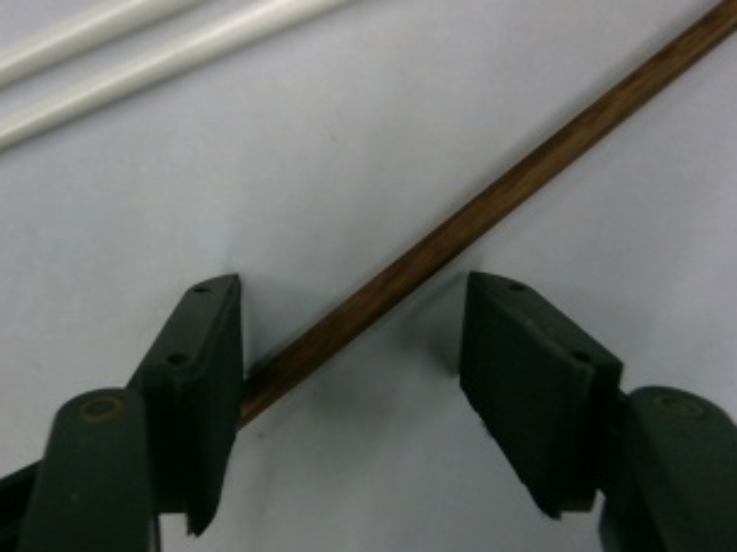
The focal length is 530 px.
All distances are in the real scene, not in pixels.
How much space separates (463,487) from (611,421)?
58mm

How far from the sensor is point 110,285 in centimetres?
10.2

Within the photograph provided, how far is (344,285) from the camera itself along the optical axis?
0.348 feet

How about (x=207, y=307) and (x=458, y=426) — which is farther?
(x=458, y=426)

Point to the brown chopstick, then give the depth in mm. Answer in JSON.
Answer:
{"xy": [475, 210], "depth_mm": 104}

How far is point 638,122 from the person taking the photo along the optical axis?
10.4 cm

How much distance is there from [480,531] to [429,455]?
0.90 inches

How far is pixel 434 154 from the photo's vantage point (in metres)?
0.10

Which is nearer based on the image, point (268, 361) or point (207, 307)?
point (207, 307)

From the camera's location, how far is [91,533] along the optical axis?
0.145 feet

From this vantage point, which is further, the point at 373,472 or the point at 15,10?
the point at 373,472

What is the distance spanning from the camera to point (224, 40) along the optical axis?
9.3cm

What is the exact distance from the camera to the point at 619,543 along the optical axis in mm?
66

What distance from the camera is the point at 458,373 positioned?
0.11 m

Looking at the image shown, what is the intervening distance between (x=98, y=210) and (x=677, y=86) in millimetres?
111

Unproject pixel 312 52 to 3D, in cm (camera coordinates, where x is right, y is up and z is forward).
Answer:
(-1.0, 4.1, 9.5)

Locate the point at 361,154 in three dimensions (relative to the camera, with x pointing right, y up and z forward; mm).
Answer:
(-2, 23, 100)

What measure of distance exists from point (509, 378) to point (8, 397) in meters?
0.10
